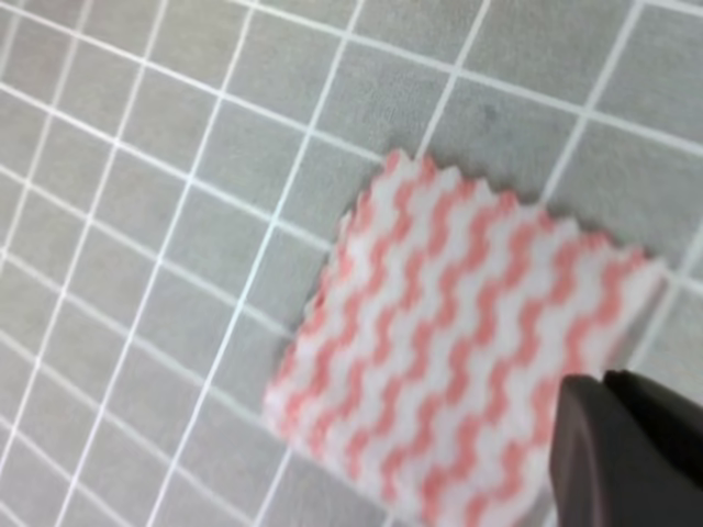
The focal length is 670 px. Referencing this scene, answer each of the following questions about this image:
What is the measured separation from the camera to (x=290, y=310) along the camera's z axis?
267 millimetres

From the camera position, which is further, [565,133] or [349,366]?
[349,366]

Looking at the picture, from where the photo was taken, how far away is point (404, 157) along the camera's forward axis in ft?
0.805

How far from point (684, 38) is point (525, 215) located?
7.0 cm

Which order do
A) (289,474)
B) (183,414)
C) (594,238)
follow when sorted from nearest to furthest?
(594,238) < (289,474) < (183,414)

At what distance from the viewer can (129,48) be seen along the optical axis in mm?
312

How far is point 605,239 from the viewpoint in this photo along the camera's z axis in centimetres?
21.4

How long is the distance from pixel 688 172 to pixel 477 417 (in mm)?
101

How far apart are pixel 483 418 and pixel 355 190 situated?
9.7 cm

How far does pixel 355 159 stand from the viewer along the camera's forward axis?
0.256 meters

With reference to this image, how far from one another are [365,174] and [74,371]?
17.4 centimetres

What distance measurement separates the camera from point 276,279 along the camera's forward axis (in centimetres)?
27.1

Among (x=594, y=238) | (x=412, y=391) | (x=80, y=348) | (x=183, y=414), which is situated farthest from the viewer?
(x=80, y=348)

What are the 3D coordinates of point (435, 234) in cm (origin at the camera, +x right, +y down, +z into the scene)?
(3.4, -1.7, 23.7)

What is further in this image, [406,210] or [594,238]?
[406,210]

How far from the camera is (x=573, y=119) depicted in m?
0.220

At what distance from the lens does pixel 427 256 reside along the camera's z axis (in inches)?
9.38

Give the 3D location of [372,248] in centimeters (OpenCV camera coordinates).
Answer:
(1.3, -1.3, 24.9)

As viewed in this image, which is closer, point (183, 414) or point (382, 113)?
point (382, 113)

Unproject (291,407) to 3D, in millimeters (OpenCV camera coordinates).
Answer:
(-19, 49, 261)

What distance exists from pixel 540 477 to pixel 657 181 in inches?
3.90

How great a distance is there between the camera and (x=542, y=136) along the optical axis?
22.4 centimetres

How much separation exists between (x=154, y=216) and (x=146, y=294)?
0.116ft
